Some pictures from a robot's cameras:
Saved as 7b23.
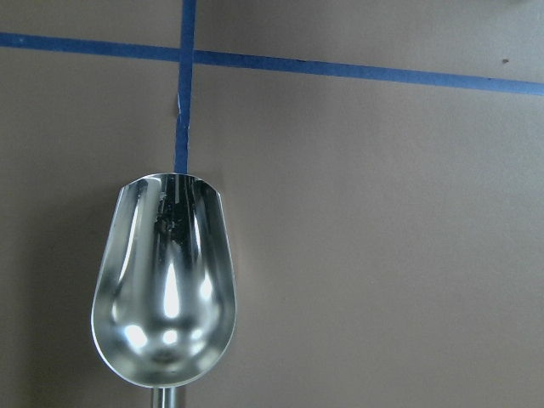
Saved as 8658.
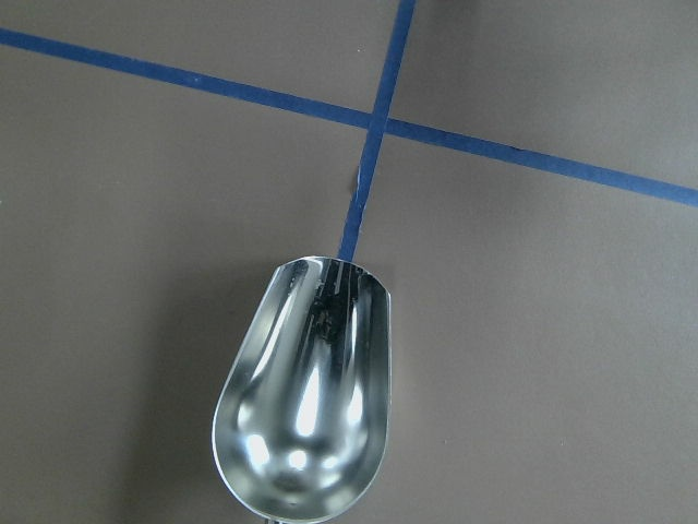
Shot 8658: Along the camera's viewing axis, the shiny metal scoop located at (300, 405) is 0.293m out.
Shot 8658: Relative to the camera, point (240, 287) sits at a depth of 0.320m.
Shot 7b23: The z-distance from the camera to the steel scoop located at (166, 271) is 0.283m.
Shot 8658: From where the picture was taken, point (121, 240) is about 0.322m away.
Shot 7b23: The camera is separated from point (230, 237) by 0.312m.
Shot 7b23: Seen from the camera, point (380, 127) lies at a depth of 0.318m.
